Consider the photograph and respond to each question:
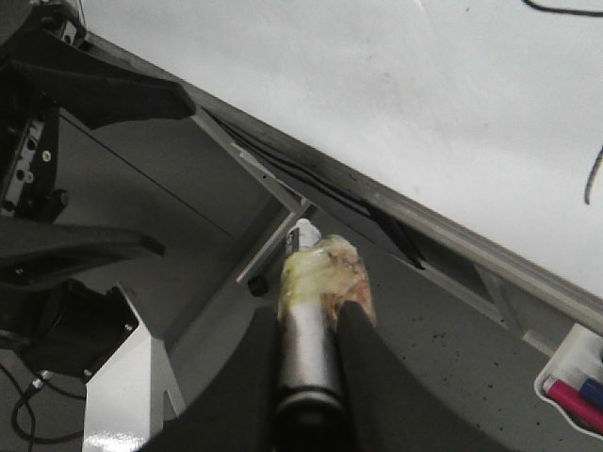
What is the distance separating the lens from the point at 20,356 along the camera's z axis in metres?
0.474

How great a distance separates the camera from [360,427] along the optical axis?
0.218ft

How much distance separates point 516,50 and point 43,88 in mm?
224

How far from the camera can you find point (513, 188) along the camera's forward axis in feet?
0.841

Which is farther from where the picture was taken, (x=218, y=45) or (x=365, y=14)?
(x=218, y=45)

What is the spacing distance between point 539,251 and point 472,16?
0.432 feet

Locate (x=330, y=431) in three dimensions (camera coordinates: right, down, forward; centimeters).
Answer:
(0.4, 3.7, 8.0)

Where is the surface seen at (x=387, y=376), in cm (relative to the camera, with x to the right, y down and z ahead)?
(1.4, 2.7, 7.9)

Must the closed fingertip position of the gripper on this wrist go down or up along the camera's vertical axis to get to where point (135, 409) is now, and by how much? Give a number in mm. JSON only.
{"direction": "down", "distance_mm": 174}

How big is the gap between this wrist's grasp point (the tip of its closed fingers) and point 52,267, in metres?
0.136

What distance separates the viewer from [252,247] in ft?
4.900

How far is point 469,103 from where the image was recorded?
0.261 meters

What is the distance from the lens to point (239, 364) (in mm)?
84

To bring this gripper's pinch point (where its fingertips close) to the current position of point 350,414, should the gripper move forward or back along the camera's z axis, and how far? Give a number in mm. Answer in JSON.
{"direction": "back", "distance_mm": 37}

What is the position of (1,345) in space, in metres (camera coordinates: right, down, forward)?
(-0.290, 0.123, 0.443)

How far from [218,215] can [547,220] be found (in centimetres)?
117.4

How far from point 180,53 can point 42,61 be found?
364 millimetres

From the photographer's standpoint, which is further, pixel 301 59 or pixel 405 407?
pixel 301 59

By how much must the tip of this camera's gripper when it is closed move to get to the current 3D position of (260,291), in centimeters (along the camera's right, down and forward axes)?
(-13.8, 19.9, 129.3)

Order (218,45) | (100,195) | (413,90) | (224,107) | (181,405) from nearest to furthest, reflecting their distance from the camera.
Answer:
(413,90) < (218,45) < (224,107) < (181,405) < (100,195)

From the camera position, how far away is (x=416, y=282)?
119.9cm

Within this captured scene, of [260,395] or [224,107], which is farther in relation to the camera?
[224,107]

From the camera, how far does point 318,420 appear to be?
0.265 feet

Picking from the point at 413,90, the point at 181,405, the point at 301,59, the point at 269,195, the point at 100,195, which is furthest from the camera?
the point at 269,195

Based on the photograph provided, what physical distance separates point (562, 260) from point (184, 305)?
1.330 m

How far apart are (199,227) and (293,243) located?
4.021ft

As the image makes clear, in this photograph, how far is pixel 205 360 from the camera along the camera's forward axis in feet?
4.652
